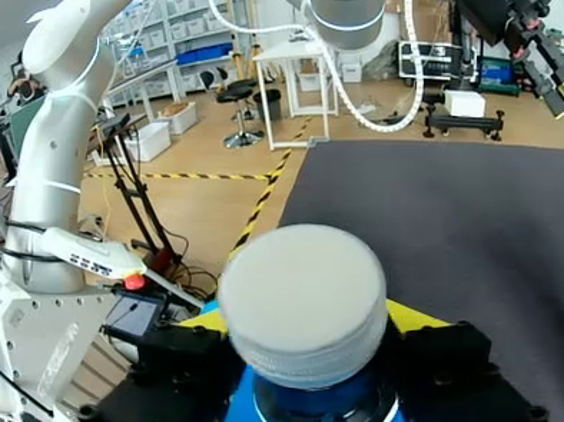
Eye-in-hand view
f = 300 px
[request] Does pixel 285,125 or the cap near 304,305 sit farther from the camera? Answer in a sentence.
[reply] Pixel 285,125 is farther.
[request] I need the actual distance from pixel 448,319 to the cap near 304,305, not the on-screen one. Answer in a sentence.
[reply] I'd say 0.8 ft.
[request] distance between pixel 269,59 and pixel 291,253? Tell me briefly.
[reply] Just about 6.7 ft.
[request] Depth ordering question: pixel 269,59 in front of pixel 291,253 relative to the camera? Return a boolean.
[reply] False
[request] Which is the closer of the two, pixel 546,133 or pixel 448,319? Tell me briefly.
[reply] Looks like pixel 448,319.
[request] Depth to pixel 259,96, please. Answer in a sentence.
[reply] It's 8.3 ft away.
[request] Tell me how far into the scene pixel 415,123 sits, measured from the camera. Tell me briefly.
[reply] Somewhere near 7.6 ft.
